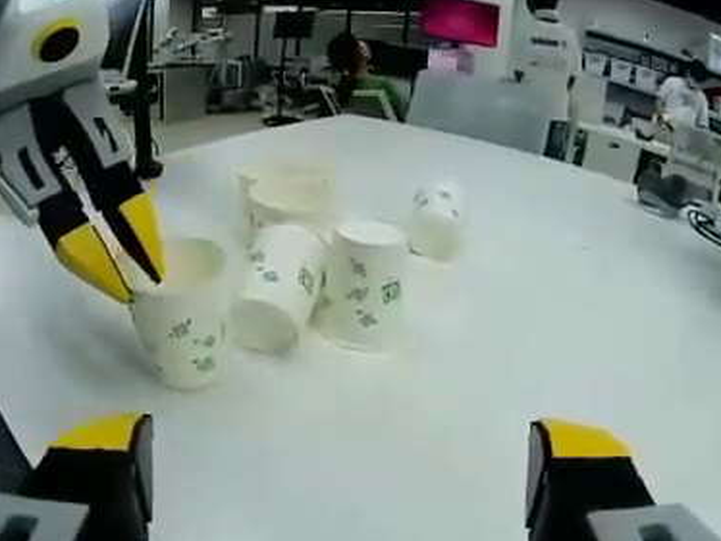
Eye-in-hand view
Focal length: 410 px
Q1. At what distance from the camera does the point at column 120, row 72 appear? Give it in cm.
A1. 51.1 centimeters

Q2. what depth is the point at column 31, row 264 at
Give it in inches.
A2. 12.0 inches

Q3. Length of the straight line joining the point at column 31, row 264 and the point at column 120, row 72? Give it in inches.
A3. 15.1 inches

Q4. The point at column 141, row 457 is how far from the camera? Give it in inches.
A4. 3.2 inches

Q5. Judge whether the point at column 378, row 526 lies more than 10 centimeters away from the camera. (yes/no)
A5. yes

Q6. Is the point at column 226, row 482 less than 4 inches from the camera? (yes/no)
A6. no

